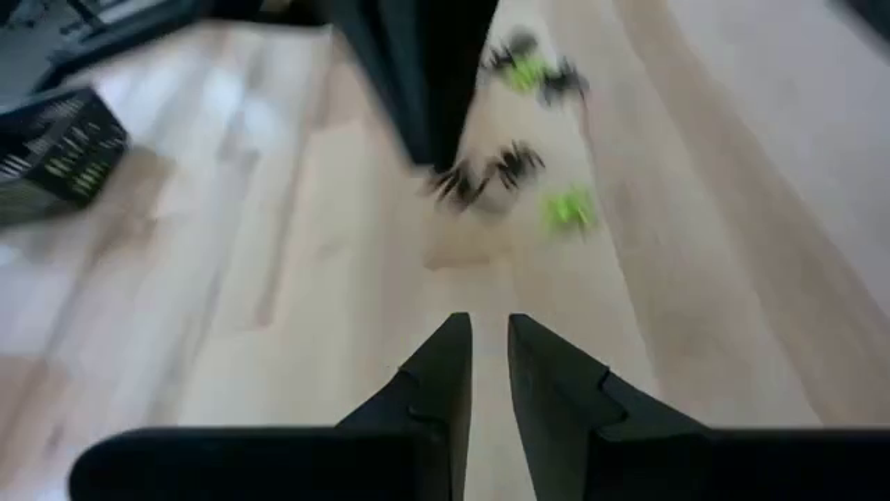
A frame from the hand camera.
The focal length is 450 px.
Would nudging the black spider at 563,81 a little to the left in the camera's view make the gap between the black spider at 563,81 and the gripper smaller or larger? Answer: Smaller.
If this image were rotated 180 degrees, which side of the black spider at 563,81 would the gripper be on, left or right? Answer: Right.
